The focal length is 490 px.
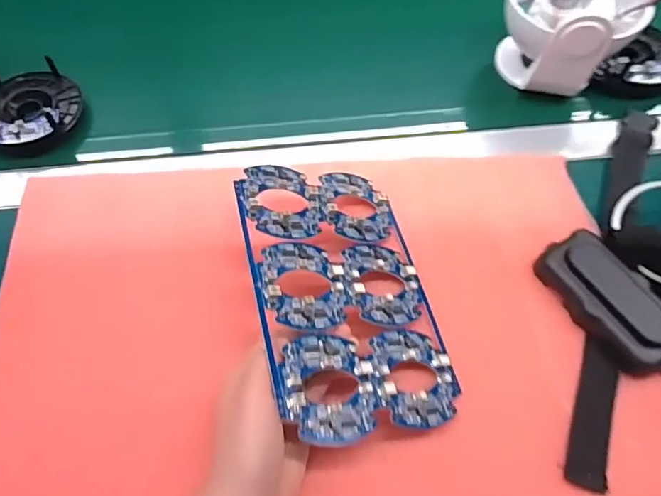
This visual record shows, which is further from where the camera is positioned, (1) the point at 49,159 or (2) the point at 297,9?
(2) the point at 297,9

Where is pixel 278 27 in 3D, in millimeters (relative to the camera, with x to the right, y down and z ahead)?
(-110, -455, 1004)

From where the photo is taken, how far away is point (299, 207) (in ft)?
1.215

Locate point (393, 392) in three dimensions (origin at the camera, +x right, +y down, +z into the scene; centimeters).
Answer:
(3.8, 9.1, 31.6)

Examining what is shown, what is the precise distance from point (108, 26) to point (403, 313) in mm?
783

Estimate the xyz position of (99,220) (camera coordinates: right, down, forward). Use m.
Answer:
(-0.213, -0.025, 0.427)

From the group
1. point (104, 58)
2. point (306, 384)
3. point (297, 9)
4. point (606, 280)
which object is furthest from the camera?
point (297, 9)

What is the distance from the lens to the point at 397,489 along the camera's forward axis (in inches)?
13.23

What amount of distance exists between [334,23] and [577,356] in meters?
0.869

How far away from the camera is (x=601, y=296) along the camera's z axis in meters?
0.365

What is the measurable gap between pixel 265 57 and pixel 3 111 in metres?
0.672

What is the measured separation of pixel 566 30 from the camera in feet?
1.437

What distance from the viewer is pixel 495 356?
37.0 centimetres

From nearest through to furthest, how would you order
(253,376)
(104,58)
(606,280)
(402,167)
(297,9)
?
(253,376)
(606,280)
(402,167)
(104,58)
(297,9)

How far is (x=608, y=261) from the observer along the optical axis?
37.5 cm

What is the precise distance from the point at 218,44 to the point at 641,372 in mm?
907

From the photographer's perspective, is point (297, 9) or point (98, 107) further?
point (297, 9)

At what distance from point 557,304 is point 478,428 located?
11.6 centimetres

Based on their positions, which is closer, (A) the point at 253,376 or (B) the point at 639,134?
(A) the point at 253,376

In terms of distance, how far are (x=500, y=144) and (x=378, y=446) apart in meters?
0.380

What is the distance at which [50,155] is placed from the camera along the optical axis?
1.489 ft

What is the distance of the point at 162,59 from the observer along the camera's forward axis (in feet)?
3.043

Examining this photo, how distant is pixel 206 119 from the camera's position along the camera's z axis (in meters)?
1.023
